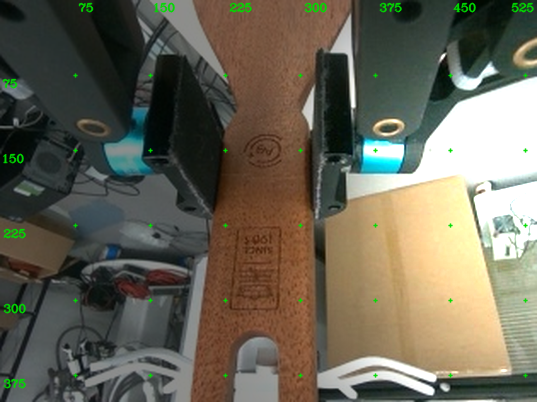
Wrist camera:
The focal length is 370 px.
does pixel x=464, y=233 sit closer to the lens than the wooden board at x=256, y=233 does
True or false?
false
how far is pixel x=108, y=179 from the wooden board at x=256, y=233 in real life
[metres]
roughly 2.05m
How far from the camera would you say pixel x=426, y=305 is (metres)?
roughly 1.54m
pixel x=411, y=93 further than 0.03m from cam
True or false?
true
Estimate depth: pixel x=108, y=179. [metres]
roughly 1.97m
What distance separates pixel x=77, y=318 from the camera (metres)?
roughly 3.03m
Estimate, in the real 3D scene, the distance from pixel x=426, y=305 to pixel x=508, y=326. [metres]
roughly 0.76m
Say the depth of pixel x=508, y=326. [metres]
roughly 1.89m
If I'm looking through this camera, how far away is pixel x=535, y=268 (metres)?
roughly 1.94m
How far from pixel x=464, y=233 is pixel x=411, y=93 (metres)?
roughly 1.76m
